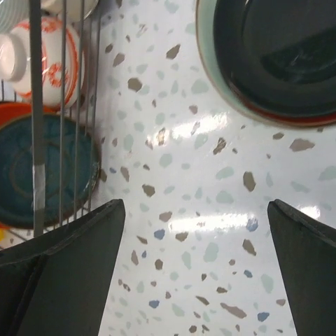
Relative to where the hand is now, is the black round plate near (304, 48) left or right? Right
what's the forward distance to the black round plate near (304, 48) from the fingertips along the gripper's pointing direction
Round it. 12 centimetres
